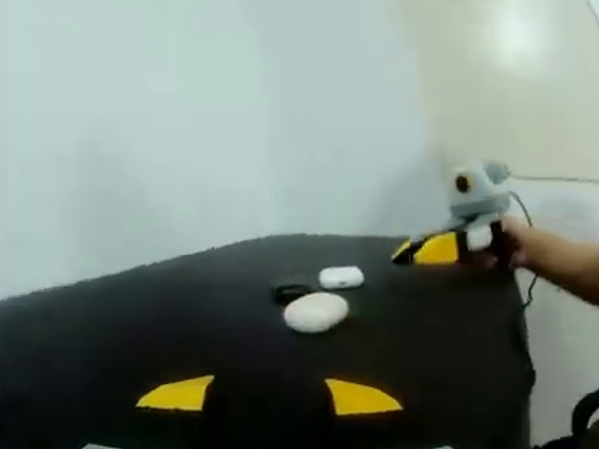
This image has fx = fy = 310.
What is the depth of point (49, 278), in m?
0.490
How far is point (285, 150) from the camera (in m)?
0.903
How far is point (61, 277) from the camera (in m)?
0.510
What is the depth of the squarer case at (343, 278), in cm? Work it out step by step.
Physical span ≈ 5.9 cm
Opposite edges: (318, 278), (363, 278)
Span in the image = 363 - 318 = 45 px
Distance from the camera = focal length * physical span / span in the image = 310 * 5.9 / 45 = 40.6 cm
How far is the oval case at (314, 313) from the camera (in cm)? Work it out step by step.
Physical span ≈ 6.3 cm
Opposite edges: (282, 313), (349, 313)
Span in the image = 349 - 282 = 67 px
Distance from the camera = focal length * physical span / span in the image = 310 * 6.3 / 67 = 29.1 cm
